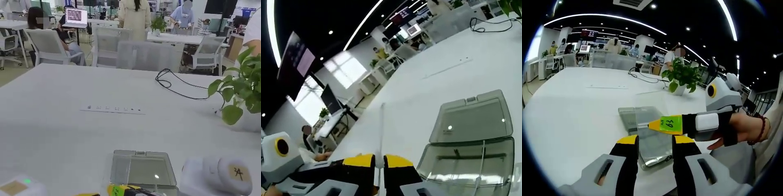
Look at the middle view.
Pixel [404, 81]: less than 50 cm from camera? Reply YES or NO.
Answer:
NO
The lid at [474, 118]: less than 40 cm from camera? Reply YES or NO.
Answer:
YES
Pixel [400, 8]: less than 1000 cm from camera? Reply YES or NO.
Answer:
YES
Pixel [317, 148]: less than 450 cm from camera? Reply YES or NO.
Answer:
YES
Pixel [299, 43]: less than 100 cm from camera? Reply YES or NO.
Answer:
YES
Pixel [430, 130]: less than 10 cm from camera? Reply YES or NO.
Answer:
NO
